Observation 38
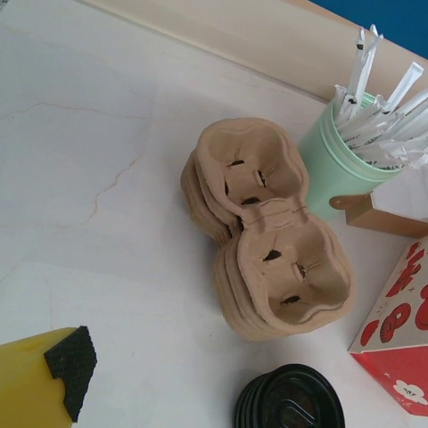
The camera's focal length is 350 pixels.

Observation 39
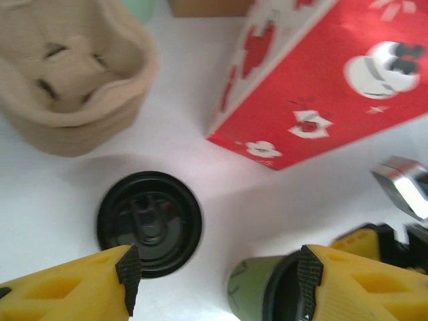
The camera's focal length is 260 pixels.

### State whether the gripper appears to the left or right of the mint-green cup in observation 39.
Right

